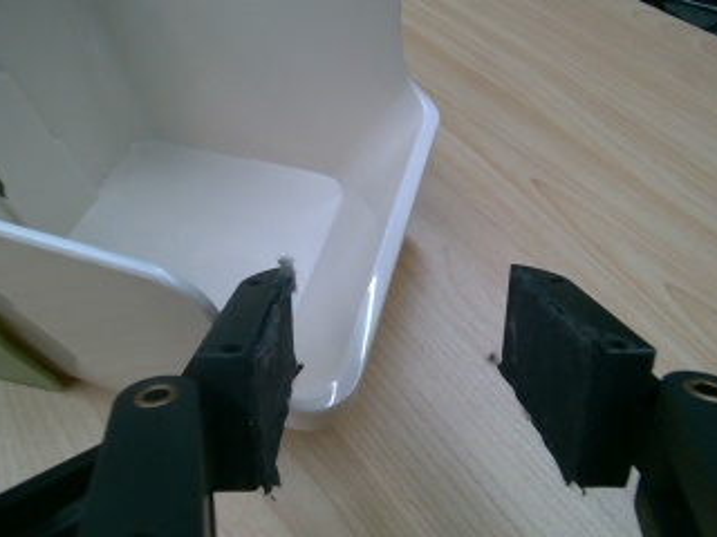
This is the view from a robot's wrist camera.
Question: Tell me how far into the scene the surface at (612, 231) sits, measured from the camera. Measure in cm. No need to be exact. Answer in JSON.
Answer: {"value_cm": 22}

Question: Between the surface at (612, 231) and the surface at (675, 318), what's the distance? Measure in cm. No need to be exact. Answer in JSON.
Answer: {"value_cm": 5}

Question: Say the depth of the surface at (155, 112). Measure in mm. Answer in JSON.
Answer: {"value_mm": 244}

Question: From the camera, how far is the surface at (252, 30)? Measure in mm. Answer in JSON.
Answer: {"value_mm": 198}

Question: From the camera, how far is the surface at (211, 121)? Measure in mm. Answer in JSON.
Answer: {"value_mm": 240}

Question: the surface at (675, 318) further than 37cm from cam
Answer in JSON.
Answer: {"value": false}

